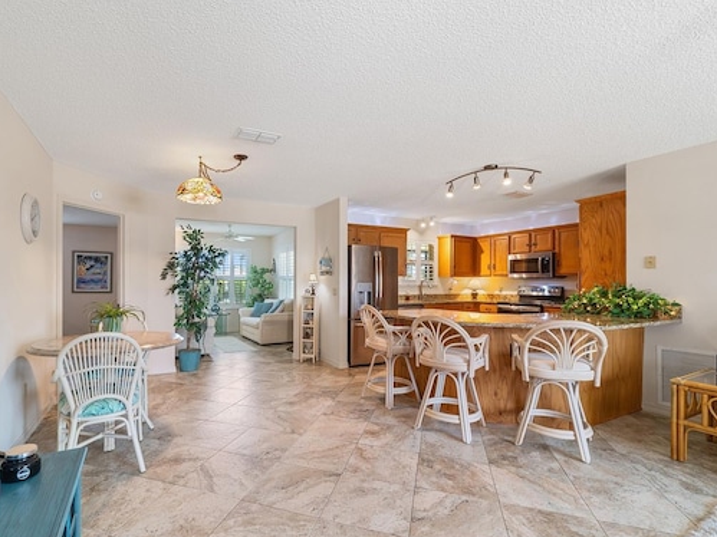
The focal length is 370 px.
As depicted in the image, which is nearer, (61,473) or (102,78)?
(61,473)

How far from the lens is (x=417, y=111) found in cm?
278

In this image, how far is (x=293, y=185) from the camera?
4749 millimetres

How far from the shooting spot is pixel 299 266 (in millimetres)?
6033

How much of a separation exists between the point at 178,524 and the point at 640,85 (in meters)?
3.72

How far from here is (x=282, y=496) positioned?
212 centimetres

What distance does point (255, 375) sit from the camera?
4.92m

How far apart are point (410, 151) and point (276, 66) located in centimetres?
177

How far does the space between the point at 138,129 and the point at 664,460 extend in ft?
15.2

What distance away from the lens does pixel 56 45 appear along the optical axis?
1.85 m

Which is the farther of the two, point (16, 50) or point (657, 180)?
point (657, 180)

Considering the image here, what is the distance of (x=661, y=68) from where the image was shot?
2403 mm

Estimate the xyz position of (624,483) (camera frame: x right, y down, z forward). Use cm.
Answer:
(164, 135, 249)

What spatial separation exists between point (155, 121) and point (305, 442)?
2745 mm

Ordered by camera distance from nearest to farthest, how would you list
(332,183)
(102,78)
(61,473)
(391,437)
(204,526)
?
(61,473) < (204,526) < (102,78) < (391,437) < (332,183)

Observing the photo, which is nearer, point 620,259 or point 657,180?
point 657,180

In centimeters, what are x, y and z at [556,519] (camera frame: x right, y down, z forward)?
(103, 133, 206)

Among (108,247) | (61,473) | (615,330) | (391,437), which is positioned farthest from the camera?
(108,247)

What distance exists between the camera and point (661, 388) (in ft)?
12.6

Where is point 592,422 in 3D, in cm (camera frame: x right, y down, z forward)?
(203, 137, 349)

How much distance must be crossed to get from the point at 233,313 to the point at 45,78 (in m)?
7.34

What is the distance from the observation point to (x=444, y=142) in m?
3.43

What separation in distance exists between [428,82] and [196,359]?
15.1 feet
